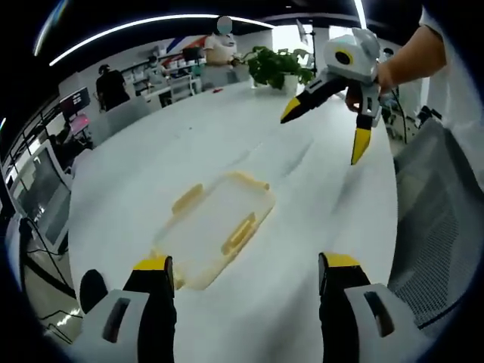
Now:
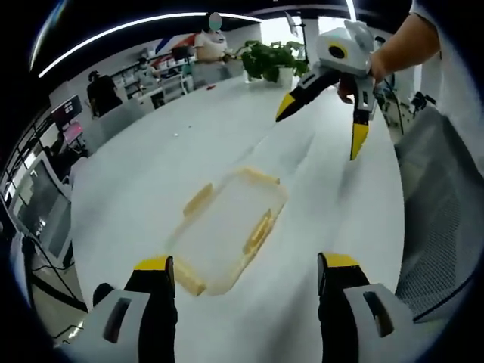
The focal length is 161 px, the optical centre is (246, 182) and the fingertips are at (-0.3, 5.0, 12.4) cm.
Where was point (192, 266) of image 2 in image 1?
[176, 262]
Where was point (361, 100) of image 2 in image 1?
[365, 106]
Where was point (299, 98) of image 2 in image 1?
[304, 102]
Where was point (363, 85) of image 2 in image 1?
[368, 91]
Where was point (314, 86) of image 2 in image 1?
[321, 92]
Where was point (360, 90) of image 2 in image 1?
[364, 96]
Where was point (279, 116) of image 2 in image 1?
[284, 117]
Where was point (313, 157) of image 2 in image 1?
[308, 164]
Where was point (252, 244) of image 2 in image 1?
[231, 245]
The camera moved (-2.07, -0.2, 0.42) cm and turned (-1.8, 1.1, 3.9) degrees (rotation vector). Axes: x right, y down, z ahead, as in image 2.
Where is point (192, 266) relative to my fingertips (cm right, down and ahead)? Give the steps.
In image 1: (176, 262)
Lens distortion: too large to triangulate
Depth by eye ≈ 17.6 cm
Right of the camera ≈ -6.8 cm
Down from the camera ≈ 10.8 cm
From the fingertips = (right, down, depth) - fingertips = (-6.8, 10.8, 17.6) - (-0.3, 5.0, 12.4) = (-6.5, 5.8, 5.2) cm
Between the fingers? no
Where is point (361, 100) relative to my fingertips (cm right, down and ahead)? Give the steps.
In image 1: (365, 106)
Lens distortion: too large to triangulate
Depth by eye ≈ 15.7 cm
Right of the camera ≈ 15.9 cm
Down from the camera ≈ -11.2 cm
From the fingertips = (right, down, depth) - fingertips = (15.9, -11.2, 15.7) - (-0.3, 5.0, 12.4) = (16.2, -16.2, 3.3) cm
Between the fingers? no
